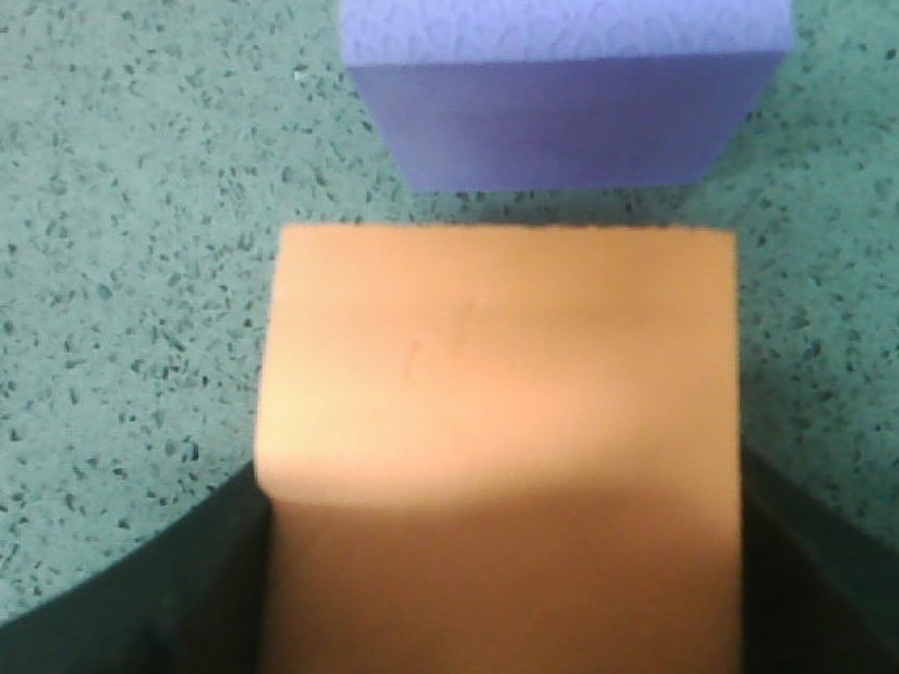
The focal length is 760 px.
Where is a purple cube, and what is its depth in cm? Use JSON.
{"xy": [511, 81], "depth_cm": 10.8}
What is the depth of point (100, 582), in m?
0.075
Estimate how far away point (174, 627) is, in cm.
7.2
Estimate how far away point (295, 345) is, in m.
0.097
